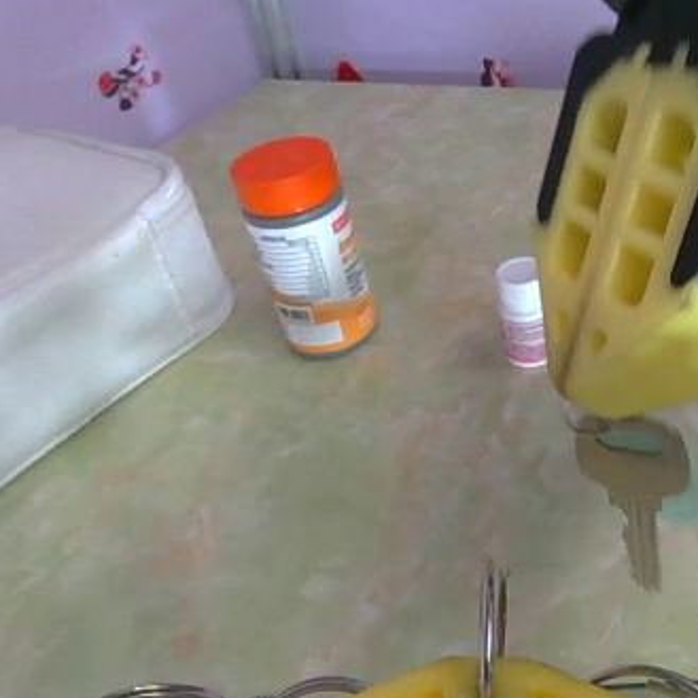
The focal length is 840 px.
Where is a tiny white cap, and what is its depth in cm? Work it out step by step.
Location: (522, 312)
Edge pixels: (514, 256), (529, 368)
Size in pixels = √((529 − 514)² + (368 − 256)²) = 113 px
Physical size ≈ 5.8 cm
Distance from the camera = focal length × physical size ÷ size in pixels = 840 × 5.8 ÷ 113 = 43.1 cm
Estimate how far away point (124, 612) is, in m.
0.347
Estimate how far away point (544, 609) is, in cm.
31.8
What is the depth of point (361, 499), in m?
0.378
